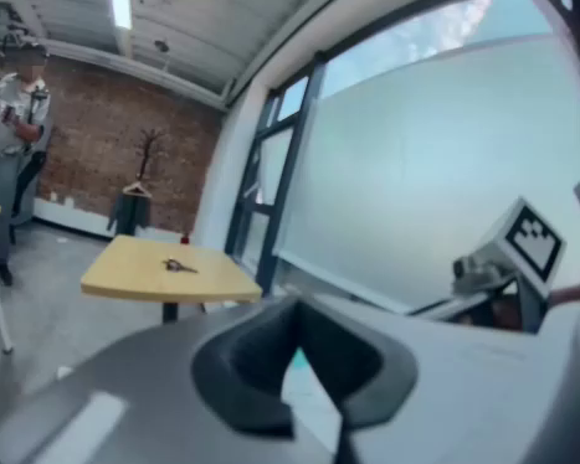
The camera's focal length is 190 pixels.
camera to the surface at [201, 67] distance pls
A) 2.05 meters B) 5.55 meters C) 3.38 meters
A
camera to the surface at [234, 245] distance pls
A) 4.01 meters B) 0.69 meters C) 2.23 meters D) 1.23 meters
C
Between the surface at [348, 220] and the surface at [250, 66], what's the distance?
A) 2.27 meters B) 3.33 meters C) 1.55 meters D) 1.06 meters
A
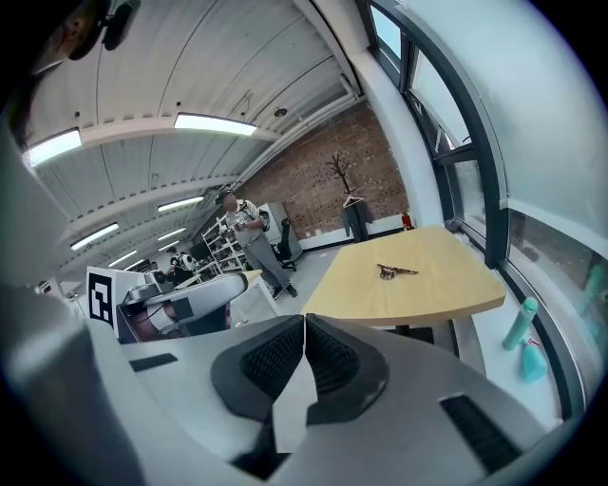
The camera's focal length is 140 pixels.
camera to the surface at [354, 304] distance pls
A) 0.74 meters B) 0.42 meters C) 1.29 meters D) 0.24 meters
B
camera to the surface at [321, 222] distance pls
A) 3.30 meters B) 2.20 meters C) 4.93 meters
A
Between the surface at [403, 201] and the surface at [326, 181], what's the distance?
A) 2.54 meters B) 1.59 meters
B
